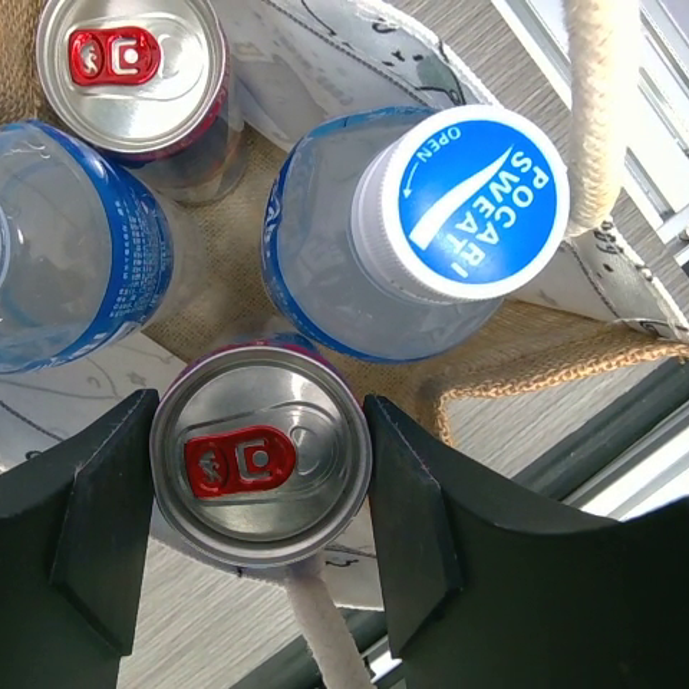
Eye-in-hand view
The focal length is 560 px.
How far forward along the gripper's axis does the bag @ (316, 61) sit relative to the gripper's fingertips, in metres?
0.092 metres

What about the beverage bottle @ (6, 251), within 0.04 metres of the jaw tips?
No

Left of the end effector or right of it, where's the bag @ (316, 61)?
Right

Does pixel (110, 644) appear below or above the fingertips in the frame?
Below

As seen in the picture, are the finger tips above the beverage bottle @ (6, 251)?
No

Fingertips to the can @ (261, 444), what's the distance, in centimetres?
2.7 centimetres

